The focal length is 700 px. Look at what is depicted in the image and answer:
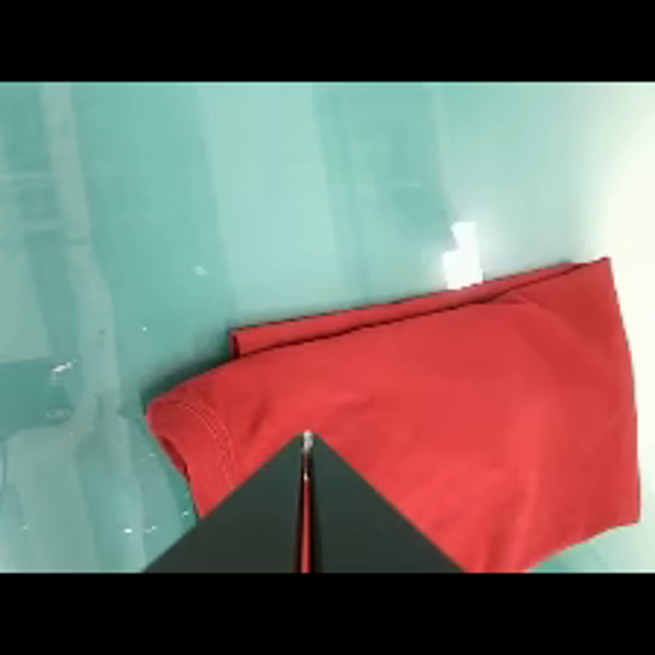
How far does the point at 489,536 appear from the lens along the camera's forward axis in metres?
0.44

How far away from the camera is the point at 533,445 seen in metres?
0.45

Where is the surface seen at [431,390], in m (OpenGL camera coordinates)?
(0.074, -0.030, -0.413)

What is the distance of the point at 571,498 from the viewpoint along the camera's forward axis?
1.562 ft

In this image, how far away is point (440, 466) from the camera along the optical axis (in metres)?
0.42

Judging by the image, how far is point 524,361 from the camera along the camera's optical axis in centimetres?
44.7

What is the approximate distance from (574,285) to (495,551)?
18.6cm

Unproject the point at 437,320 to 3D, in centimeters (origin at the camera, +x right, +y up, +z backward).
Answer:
(7.9, 1.1, -42.0)

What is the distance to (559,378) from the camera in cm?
46.0

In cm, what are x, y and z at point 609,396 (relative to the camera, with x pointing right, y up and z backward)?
(21.1, -4.0, -48.8)

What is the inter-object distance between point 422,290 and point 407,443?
0.10 meters

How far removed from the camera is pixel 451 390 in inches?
16.51

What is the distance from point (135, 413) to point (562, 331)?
0.28m

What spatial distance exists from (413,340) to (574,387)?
132 millimetres

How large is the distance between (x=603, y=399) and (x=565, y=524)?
9.0 cm

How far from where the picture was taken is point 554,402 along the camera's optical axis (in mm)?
456

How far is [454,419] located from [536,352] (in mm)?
78

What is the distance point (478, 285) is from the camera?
44.9 cm
